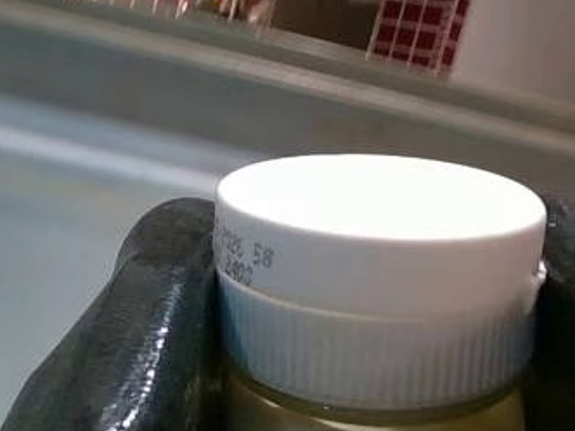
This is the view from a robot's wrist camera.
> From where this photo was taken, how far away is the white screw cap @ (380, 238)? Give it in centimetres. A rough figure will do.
6 cm
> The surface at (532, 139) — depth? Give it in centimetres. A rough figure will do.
20 cm
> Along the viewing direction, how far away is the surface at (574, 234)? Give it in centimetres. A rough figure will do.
8 cm
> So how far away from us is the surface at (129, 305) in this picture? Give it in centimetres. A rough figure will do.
7 cm
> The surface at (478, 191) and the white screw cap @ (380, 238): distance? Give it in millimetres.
19 mm
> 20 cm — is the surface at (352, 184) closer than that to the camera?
Yes
